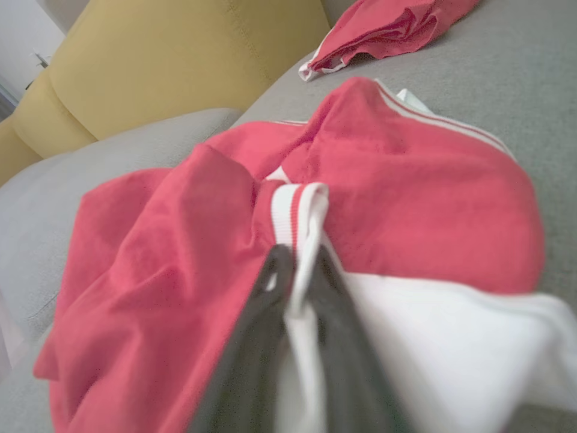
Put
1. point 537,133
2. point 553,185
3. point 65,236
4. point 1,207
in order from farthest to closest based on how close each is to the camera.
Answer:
point 1,207 → point 65,236 → point 537,133 → point 553,185

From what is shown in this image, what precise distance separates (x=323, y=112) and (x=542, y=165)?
0.110m

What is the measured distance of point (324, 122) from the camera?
112mm

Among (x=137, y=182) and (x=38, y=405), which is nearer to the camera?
(x=137, y=182)

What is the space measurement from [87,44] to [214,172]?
1.036 metres

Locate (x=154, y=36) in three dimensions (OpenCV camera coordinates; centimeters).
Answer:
(-30.2, -40.6, 67.4)

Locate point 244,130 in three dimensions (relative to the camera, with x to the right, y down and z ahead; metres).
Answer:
(-0.022, -0.045, 0.155)

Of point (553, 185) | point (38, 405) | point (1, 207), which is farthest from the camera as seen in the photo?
point (1, 207)

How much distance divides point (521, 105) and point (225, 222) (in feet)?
0.607

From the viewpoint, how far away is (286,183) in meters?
0.108

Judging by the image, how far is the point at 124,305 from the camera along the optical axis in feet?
0.297

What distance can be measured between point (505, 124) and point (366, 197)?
123mm

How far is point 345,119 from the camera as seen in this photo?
0.110 m

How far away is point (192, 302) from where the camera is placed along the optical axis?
0.308ft

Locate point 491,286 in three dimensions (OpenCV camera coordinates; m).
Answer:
(0.060, 0.021, 0.083)

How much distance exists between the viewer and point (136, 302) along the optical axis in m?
0.091

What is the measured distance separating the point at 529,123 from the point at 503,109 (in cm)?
2.0

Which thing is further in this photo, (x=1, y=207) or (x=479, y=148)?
(x=1, y=207)

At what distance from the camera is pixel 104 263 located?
11.8 centimetres

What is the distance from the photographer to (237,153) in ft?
0.490

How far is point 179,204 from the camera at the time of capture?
3.94 inches

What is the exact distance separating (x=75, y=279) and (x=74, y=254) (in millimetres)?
13

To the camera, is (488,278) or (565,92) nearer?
(488,278)
